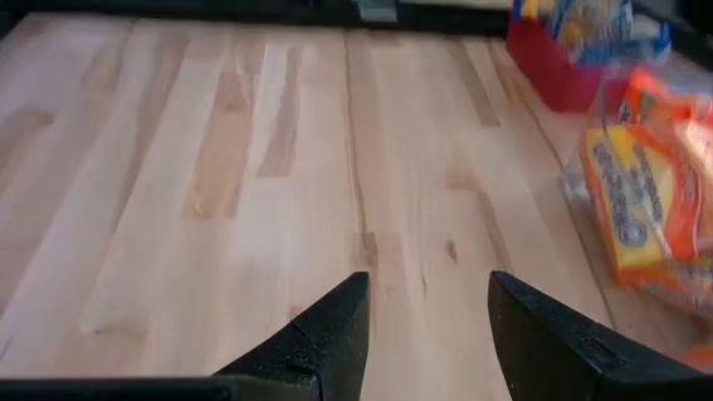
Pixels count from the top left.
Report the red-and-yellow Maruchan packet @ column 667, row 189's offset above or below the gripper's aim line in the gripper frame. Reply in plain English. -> In gripper coordinates, the vertical correction needed to align with the red-and-yellow Maruchan packet @ column 667, row 189 is 29 millimetres down.
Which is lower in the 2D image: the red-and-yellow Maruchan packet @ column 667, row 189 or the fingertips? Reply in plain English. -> In the 2D image, the fingertips appear lower than the red-and-yellow Maruchan packet @ column 667, row 189.
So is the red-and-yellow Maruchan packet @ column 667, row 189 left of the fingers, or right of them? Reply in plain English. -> To grasp the red-and-yellow Maruchan packet @ column 667, row 189, the jaws have to slide right.
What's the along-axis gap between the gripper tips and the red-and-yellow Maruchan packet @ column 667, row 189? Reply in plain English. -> The gripper's remaining advance to be level with the red-and-yellow Maruchan packet @ column 667, row 189 is 207 millimetres.
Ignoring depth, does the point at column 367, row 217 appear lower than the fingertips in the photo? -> No.
